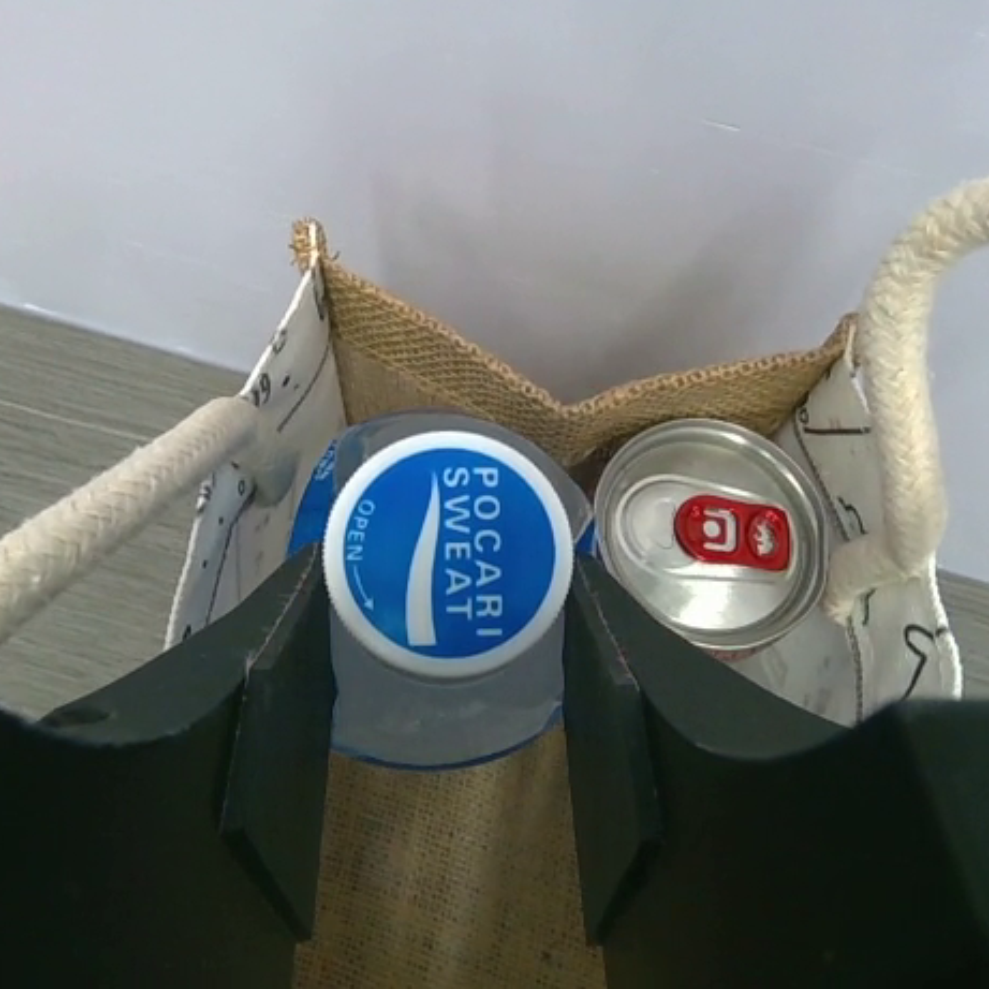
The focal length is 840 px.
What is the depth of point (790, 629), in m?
0.17
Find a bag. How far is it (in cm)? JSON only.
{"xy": [449, 865], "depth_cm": 27.0}
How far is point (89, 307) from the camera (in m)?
0.34
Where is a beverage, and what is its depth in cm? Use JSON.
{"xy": [711, 522], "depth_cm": 17.6}
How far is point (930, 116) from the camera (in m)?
0.16
